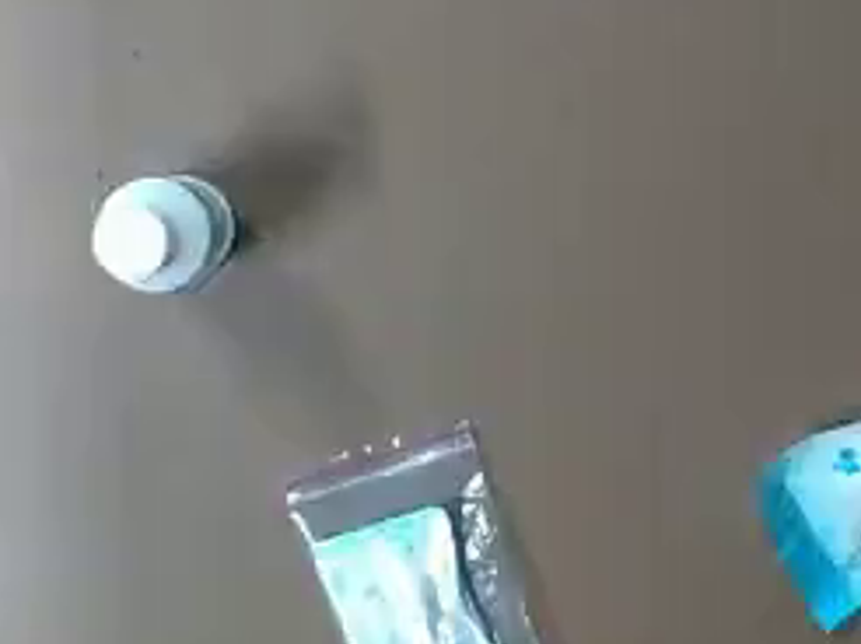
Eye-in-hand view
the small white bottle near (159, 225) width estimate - 4.6cm
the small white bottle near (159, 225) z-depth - 51.8cm
